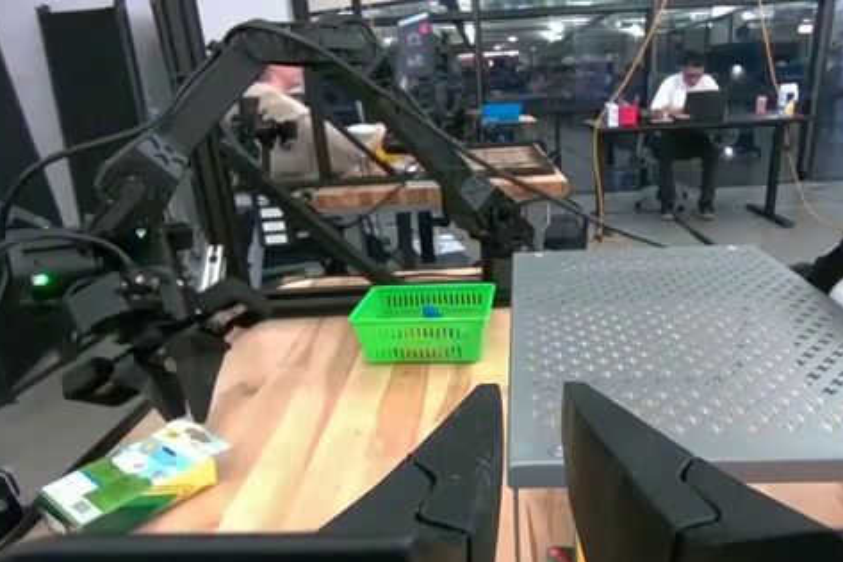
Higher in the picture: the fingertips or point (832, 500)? The fingertips.
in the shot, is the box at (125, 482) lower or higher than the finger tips Lower.
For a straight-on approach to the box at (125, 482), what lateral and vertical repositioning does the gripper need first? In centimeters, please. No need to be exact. 27 cm left and 20 cm down.
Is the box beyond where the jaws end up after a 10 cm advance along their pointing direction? Yep.
